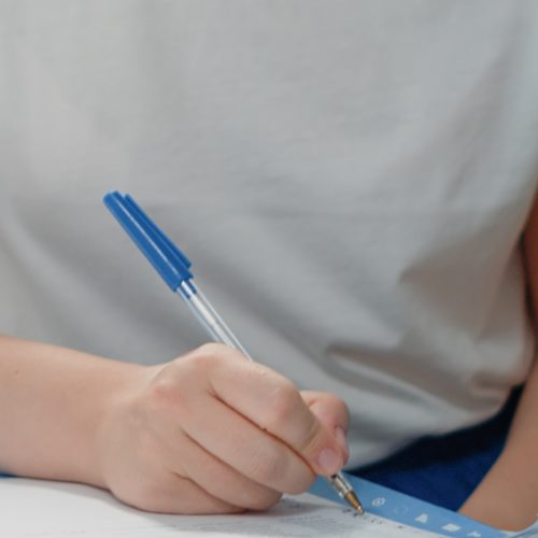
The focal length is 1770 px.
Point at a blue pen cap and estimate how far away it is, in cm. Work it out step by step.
Pixel: (150, 239)
Edges: (110, 193), (184, 280)
Apparent span = √((184 - 110)² + (280 - 193)²) = 114 px
Actual span ≈ 4.2 cm
Distance = focal length · actual span / apparent span = 1770 · 4.2 / 114 = 65.2 cm
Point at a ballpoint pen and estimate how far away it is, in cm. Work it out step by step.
Pixel: (190, 294)
Edges: (113, 194), (362, 513)
Apparent span = √((362 - 113)² + (513 - 194)²) = 405 px
Actual span ≈ 15.0 cm
Distance = focal length · actual span / apparent span = 1770 · 15.0 / 405 = 65.6 cm
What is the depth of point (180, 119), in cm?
72.8
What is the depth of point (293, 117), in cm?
72.3
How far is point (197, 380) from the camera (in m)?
0.614
